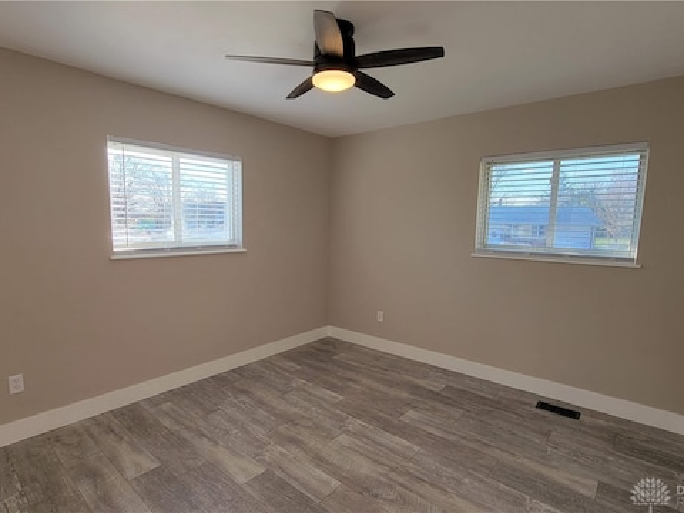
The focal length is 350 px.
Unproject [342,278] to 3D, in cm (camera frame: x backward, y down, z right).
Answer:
(-436, 27, -1)

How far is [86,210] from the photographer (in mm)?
2384

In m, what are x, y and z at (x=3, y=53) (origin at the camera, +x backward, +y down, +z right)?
(-2.00, -1.22, -2.04)

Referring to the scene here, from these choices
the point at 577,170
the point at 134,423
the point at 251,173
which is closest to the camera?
the point at 134,423

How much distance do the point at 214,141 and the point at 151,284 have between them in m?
1.36

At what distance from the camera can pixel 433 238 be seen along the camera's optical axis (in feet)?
11.8

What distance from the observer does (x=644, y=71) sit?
2420mm

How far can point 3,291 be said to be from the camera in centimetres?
208

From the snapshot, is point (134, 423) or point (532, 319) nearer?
point (134, 423)

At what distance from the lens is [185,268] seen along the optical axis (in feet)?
9.87

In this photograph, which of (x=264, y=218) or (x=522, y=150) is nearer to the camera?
(x=522, y=150)

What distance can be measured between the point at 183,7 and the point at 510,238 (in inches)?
116

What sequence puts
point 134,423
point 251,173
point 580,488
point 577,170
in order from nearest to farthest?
point 580,488
point 134,423
point 577,170
point 251,173

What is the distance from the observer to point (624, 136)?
8.75ft

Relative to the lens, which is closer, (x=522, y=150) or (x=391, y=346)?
(x=522, y=150)

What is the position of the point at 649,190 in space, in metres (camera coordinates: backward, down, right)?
(-2.62, -0.47, 2.14)

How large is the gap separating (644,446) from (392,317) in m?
2.16

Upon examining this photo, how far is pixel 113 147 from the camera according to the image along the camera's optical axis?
8.29 ft

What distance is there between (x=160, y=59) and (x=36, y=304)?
1794 millimetres

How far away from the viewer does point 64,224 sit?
7.53 ft

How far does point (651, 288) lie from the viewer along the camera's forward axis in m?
2.65

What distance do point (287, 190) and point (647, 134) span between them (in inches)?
118

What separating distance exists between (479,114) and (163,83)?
8.73 feet
